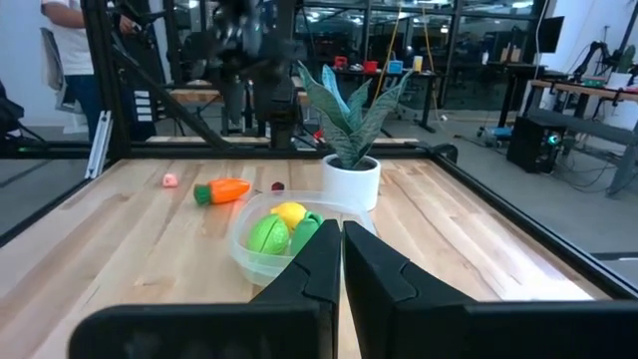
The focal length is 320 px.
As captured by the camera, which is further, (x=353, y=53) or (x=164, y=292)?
(x=353, y=53)

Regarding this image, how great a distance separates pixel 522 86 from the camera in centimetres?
384.9

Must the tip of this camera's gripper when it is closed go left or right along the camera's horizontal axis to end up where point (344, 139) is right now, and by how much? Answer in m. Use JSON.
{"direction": "right", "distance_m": 0.031}

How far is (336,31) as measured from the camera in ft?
13.87

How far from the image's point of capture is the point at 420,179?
67.4 cm

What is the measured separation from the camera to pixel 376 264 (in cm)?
7.4

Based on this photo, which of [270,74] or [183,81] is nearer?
[270,74]

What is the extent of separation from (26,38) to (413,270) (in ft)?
14.09

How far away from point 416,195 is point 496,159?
3.50 metres

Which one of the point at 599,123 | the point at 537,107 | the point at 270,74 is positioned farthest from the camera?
the point at 537,107

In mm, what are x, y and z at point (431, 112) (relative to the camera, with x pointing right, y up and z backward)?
(1718, 1004, -4866)

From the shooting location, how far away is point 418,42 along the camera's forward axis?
14.224 feet

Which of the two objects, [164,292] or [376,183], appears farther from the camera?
[376,183]

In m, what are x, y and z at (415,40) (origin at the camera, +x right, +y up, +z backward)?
(1.318, 1.857, -4.326)

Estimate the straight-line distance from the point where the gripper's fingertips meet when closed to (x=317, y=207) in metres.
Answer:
0.36

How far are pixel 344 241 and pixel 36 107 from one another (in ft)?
14.37

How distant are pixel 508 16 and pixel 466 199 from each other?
15.631 ft

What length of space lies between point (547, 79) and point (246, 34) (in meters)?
4.05

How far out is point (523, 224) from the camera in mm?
497

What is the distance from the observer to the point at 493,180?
2.99 meters

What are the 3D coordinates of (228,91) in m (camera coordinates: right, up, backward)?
(-0.136, 0.135, -0.500)

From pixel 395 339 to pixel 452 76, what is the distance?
5178 mm

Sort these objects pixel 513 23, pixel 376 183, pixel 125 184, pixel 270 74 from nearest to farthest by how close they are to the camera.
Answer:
pixel 270 74
pixel 376 183
pixel 125 184
pixel 513 23

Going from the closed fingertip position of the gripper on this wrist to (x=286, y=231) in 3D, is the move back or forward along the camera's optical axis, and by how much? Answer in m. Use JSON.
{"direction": "forward", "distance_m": 0.271}

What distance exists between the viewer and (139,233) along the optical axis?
448 mm

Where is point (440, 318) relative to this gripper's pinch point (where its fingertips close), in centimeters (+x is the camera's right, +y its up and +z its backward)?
(0.7, -0.1, 6.4)

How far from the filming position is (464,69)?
4.59m
